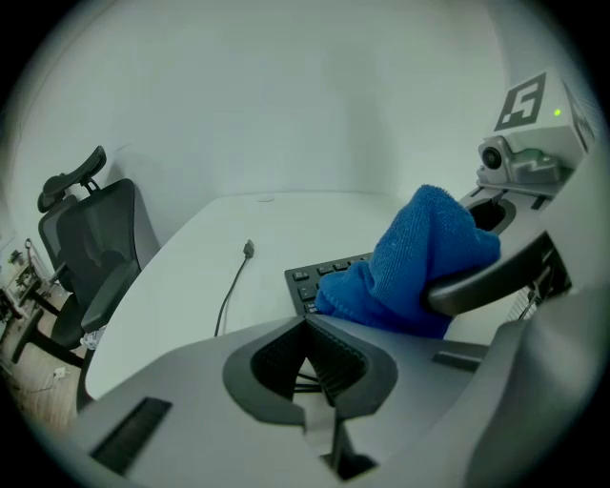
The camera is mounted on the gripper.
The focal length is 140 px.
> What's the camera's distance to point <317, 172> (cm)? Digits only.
50.4
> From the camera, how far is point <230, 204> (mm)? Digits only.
414
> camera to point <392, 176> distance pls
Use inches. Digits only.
21.5
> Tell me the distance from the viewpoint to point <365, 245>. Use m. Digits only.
0.239
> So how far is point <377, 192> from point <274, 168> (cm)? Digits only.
44.2
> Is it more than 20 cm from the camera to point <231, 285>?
no
